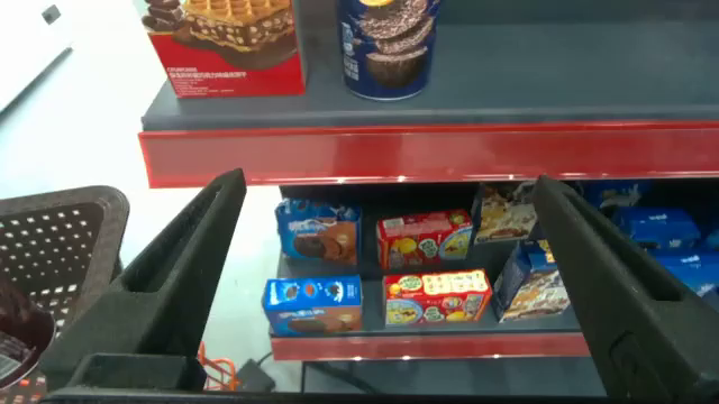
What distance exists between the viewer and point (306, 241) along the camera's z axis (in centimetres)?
63.5

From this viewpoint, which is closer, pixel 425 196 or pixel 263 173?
pixel 263 173

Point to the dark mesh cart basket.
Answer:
(56,242)

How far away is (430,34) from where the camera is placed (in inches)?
9.50

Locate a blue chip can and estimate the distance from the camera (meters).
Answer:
(387, 45), 0.235 meters

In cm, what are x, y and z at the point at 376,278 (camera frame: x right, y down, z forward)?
(3.1, 12.5, 64.1)

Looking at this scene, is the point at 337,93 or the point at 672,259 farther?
the point at 672,259

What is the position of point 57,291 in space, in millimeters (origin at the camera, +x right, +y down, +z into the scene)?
(-266, 74, 320)

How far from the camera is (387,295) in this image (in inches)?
20.76

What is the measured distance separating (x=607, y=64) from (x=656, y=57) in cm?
4.8

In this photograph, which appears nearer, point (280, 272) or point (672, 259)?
point (672, 259)

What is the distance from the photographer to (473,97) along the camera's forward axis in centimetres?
26.3

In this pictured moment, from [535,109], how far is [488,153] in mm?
43

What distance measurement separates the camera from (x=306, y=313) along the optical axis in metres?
0.524

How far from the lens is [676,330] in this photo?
72mm

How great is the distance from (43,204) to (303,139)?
216 millimetres

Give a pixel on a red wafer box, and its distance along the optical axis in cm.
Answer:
(230, 45), 23.8 cm

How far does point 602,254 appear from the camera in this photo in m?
0.091

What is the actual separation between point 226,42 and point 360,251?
0.471 m

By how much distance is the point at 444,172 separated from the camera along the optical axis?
264 millimetres
